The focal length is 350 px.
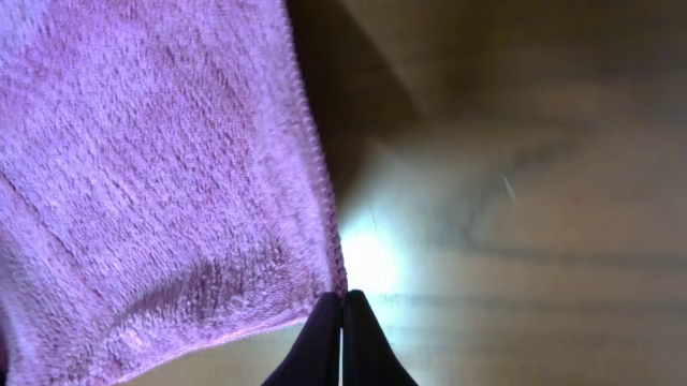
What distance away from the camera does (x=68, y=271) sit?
17.8 cm

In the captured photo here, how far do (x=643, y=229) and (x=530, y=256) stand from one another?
0.126ft

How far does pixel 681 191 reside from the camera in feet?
0.384

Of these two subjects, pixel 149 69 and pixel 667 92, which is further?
pixel 149 69

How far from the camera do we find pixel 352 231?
0.146 meters

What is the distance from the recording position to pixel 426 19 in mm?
112

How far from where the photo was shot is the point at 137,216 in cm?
15.8

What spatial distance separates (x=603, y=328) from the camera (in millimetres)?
141

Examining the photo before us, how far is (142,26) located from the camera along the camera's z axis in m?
0.129

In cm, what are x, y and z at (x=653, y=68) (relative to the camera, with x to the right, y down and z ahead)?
(9.6, -3.8, 10.6)

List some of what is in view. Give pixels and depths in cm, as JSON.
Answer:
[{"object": "cloth", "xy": [150, 171], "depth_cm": 14.8}]

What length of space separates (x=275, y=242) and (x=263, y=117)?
0.051m

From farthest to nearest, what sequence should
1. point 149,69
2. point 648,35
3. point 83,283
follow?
point 83,283 > point 149,69 > point 648,35

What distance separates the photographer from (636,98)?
0.359 feet

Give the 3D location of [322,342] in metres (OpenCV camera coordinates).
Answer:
(-0.003, 0.028, 0.065)

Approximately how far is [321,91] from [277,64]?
18 mm

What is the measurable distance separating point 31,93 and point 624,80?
8.83 inches

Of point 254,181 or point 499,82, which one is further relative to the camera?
point 254,181
